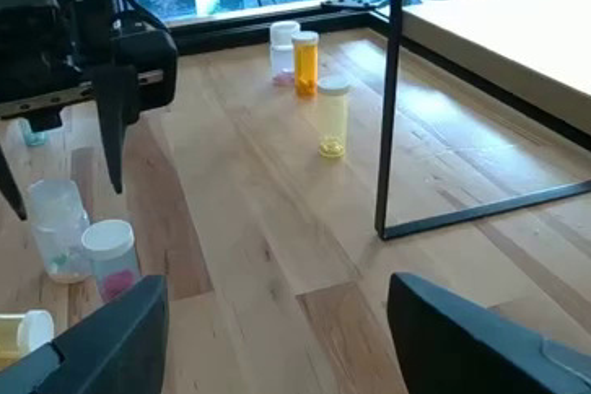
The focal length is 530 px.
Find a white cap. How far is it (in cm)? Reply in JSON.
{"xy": [108, 238], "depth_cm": 27.0}
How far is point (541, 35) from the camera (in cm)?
22.3
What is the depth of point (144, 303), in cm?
8.8
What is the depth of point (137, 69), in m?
0.352
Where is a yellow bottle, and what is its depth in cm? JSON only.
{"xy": [303, 39], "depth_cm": 52.6}
